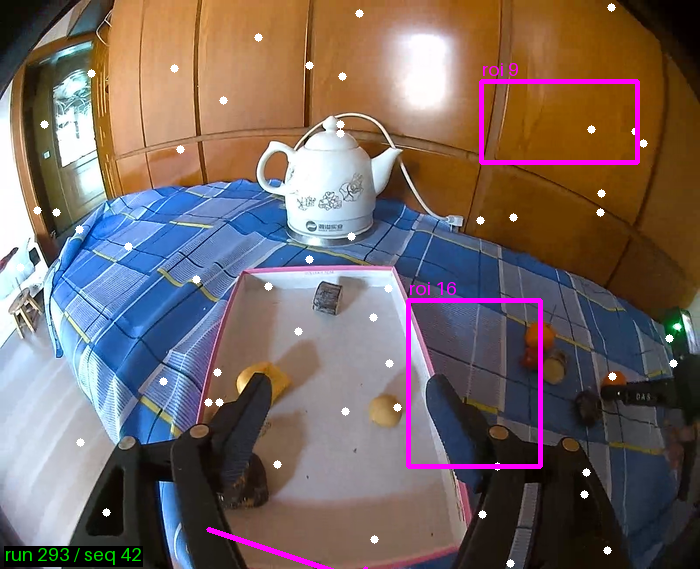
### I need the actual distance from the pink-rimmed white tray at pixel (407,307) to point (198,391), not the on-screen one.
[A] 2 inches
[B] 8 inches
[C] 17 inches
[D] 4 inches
[B] 8 inches

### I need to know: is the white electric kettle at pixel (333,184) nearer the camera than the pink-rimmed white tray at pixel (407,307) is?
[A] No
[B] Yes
[A] No

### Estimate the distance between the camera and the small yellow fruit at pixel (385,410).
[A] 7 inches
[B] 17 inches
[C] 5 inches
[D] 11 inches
[A] 7 inches

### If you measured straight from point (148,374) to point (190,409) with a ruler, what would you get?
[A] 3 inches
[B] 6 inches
[A] 3 inches

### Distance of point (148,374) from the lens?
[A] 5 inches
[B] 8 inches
[B] 8 inches

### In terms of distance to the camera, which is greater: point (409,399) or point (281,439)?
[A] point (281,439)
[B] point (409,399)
[B] point (409,399)

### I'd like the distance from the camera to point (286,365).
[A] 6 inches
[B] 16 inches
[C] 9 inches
[C] 9 inches

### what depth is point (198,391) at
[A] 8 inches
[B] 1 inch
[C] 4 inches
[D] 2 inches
[A] 8 inches

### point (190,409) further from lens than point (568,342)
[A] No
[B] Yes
[A] No

